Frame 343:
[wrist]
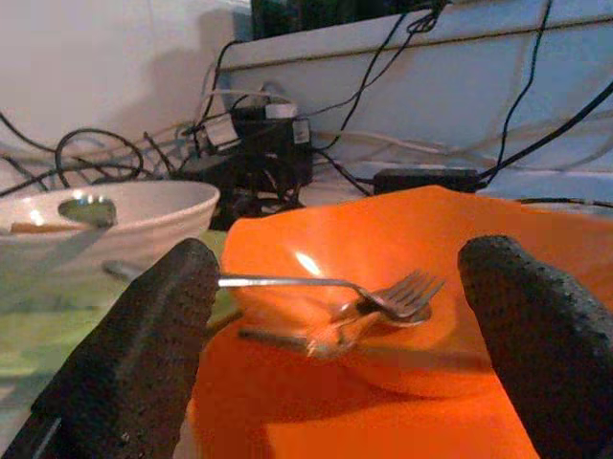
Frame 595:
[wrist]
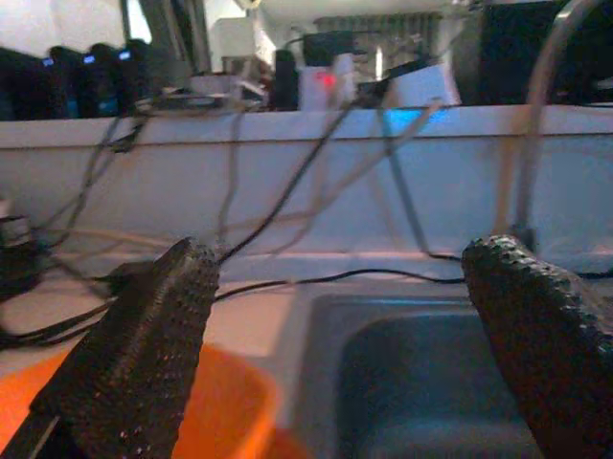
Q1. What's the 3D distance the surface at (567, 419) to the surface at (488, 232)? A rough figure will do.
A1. 48 cm

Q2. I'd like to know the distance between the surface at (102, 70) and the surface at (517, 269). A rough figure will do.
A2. 63 cm

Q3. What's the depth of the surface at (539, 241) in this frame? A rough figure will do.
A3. 52 cm

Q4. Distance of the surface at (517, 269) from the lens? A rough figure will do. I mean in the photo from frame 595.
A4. 8 cm

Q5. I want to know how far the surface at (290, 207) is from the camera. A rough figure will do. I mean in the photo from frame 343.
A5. 46 cm

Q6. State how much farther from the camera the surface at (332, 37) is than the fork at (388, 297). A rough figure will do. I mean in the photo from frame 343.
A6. 33 cm

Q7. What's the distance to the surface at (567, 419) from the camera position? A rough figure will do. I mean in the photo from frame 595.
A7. 6 cm

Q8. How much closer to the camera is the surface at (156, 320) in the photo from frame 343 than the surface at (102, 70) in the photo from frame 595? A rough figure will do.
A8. 48 cm

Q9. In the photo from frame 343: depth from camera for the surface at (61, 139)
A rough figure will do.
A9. 51 cm

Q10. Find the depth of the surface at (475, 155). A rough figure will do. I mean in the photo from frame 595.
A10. 48 cm

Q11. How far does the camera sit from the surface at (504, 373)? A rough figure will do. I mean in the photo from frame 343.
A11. 8 cm

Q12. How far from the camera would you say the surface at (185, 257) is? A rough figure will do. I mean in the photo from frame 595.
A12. 8 cm

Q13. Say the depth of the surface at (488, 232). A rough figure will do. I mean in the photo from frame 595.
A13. 51 cm

